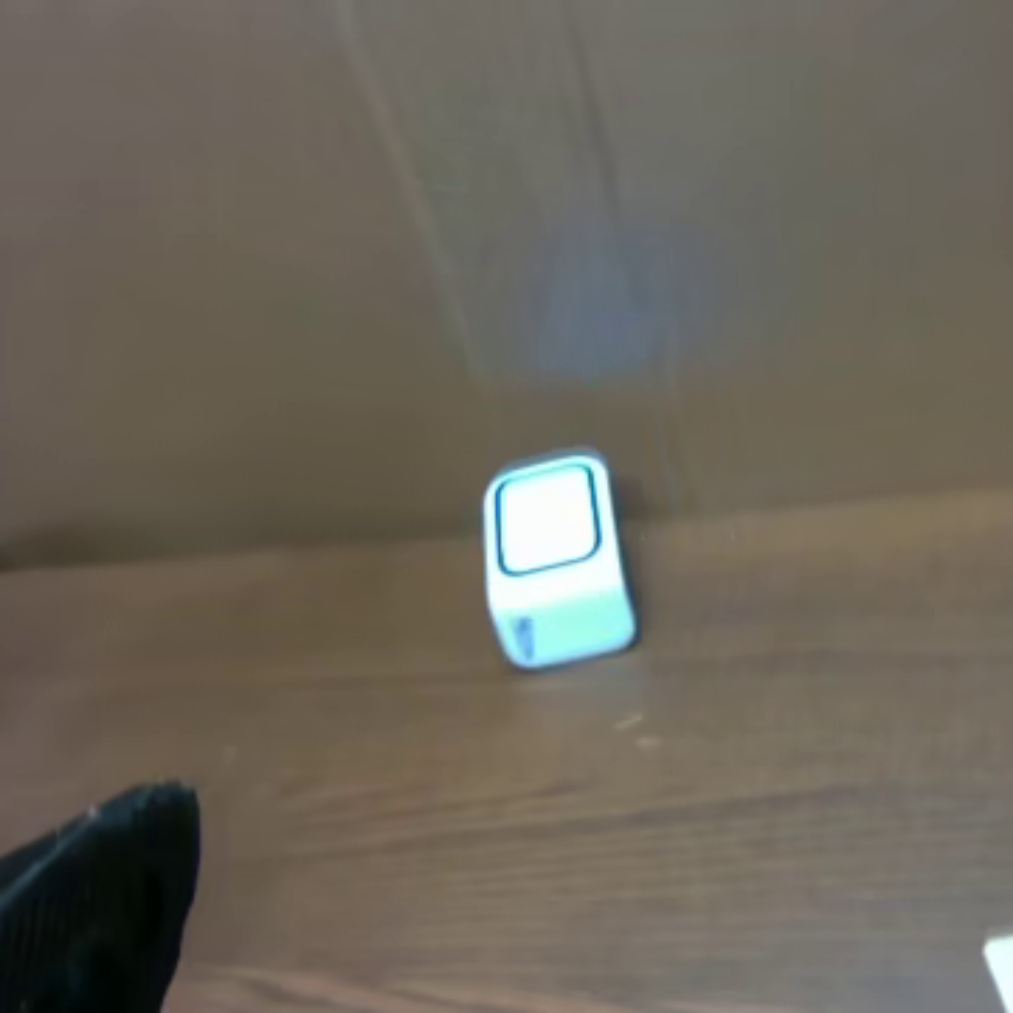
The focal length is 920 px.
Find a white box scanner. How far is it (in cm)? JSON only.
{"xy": [558, 589], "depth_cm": 59.5}
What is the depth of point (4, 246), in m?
0.724
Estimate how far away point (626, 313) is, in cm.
64.8
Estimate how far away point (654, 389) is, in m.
0.679
